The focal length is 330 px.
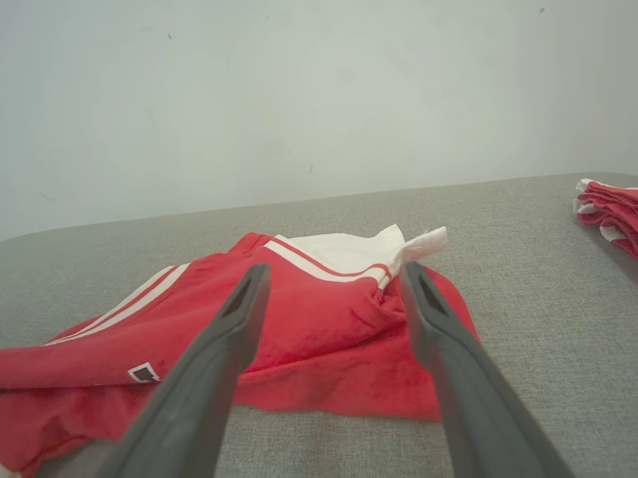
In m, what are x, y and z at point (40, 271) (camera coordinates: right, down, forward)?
(-0.319, 0.037, 0.390)

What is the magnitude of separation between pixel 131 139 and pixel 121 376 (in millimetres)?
596

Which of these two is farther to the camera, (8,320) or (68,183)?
(68,183)

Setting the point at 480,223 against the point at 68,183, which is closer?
the point at 480,223

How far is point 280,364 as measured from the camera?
0.17 meters

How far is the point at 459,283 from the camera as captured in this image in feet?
0.80

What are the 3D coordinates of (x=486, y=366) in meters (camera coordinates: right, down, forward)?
(0.037, 0.028, 0.067)

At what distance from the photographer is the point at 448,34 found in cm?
50.1

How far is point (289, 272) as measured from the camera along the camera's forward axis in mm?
232

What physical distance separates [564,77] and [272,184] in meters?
0.53

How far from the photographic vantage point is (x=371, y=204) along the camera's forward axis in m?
0.41

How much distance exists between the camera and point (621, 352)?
17.0 cm

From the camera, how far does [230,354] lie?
8.1cm

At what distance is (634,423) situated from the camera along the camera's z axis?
0.456 feet

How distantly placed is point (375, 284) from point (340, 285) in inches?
0.88

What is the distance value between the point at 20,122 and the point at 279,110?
0.51 metres

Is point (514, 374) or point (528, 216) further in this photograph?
point (528, 216)

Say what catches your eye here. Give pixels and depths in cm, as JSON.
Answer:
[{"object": "jersey", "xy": [332, 318], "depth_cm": 17.2}]
